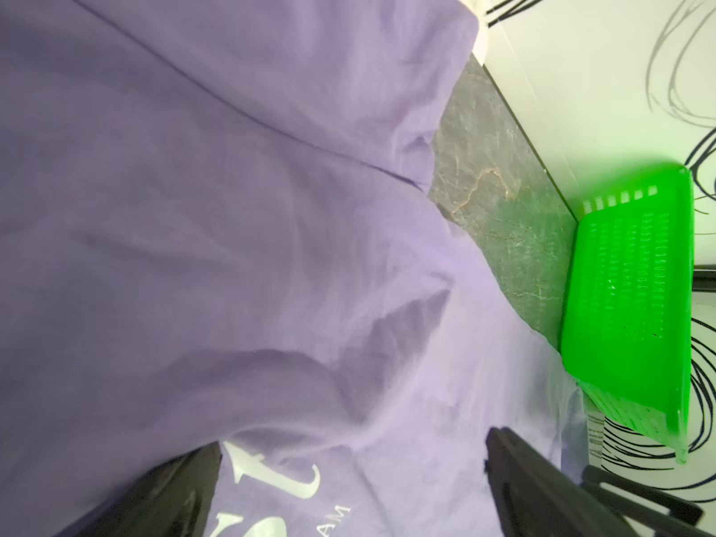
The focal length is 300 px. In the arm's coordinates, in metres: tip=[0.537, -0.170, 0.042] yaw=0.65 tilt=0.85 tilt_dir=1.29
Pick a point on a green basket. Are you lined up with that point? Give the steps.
Green basket: at (626, 330)
Spot straight below the gripper: (299, 409)
Error right in the picture: about 0.335 m
Error up in the picture: about -0.004 m
Picture right, in the arm's axes = (cos(yaw), sin(yaw)) = (cos(0.65), sin(0.65)) = (0.796, 0.605)
Picture up, in the arm's axes = (-sin(yaw), cos(yaw)) = (-0.605, 0.796)
Move = error right * picture right + error up * picture up = 0.335 * (0.796, 0.605) + (-0.004) * (-0.605, 0.796) = (0.269, 0.199) m
New position = tip + move = (0.537, -0.170) + (0.269, 0.199) = (0.806, 0.029) m
Length of the move = sqrt(0.269^2 + 0.199^2) = 0.335 m
Lined up (within 0.02 m)? 0.335 >= 0.02, so no
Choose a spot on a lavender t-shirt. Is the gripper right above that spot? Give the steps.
Lavender t-shirt: at (199, 271)
Spot straight below the gripper: (299, 409)
Error right in the picture: about -0.036 m
Error up in the picture: about 0.051 m
Picture right, in the arm's axes = (cos(yaw), sin(yaw)) = (cos(0.65), sin(0.65)) = (0.796, 0.605)
Picture up, in the arm's axes = (-sin(yaw), cos(yaw)) = (-0.605, 0.796)
Move = error right * picture right + error up * picture up = -0.036 * (0.796, 0.605) + 0.051 * (-0.605, 0.796) = (-0.060, 0.019) m
New position = tip + move = (0.537, -0.170) + (-0.060, 0.019) = (0.477, -0.151) m
Length of the move = sqrt((-0.060)^2 + 0.019^2) = 0.063 m
Lined up (within 0.02 m)? 0.063 >= 0.02, so no
